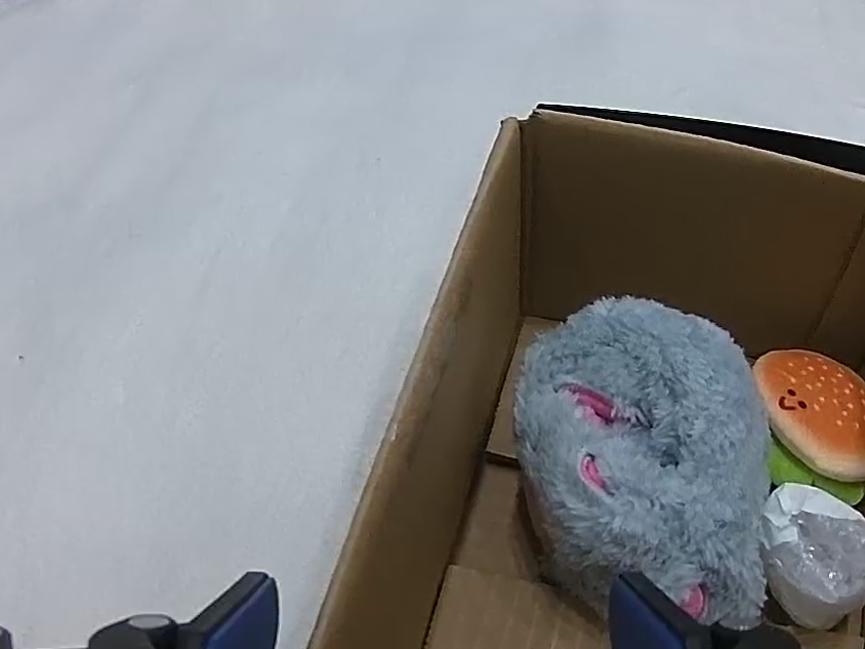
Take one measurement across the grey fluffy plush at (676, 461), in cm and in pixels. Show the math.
Physical span ≈ 6.8 cm
Edge pixels: (517, 454), (767, 466)
Span in pixels = √((767 - 517)² + (466 - 454)²) = 250 px
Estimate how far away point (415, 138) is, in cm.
40.0
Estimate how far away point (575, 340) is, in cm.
21.4
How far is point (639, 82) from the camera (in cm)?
42.5
